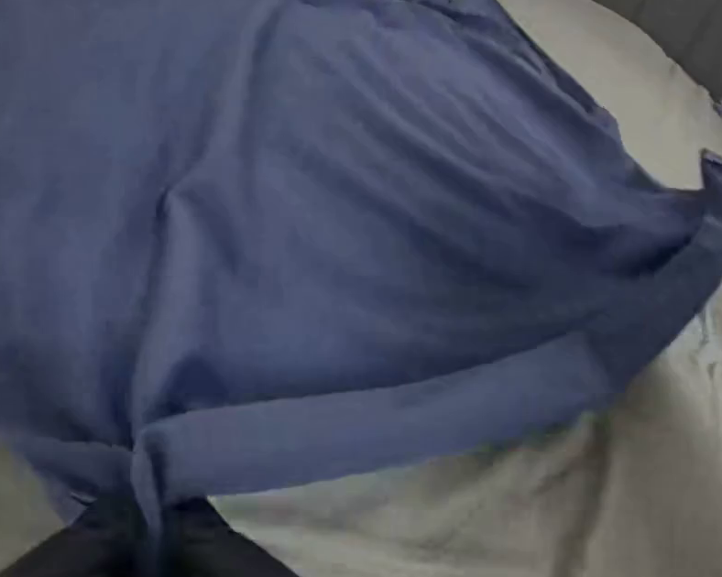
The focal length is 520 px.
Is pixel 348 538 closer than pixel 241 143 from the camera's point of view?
Yes

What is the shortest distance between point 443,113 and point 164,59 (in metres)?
0.207

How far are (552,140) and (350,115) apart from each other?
0.676ft

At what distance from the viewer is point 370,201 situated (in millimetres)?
291

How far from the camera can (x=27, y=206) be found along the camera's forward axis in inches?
8.04

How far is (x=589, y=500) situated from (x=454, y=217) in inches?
6.80

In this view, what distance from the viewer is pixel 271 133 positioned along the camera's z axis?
296 mm

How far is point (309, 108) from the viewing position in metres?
0.324

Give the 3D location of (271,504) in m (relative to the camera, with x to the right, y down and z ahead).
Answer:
(-0.029, 0.080, 0.183)

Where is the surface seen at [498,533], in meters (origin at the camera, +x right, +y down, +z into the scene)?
(0.069, 0.106, 0.219)

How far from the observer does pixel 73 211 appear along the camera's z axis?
0.699ft

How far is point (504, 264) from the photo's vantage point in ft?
1.010

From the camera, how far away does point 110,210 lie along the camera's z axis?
22.2 centimetres

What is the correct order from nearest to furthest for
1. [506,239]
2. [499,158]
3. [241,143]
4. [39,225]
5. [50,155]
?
[39,225]
[50,155]
[241,143]
[506,239]
[499,158]

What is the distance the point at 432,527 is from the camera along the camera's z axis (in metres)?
0.207

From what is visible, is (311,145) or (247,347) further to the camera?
(311,145)

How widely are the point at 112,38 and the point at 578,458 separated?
389 millimetres

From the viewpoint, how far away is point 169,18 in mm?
341

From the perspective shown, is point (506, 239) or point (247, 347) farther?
point (506, 239)

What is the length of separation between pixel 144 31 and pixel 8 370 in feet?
0.892

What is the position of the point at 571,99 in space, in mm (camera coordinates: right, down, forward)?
(225, -180, 495)

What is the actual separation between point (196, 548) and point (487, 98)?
434 millimetres

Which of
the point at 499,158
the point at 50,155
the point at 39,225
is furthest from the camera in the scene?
the point at 499,158
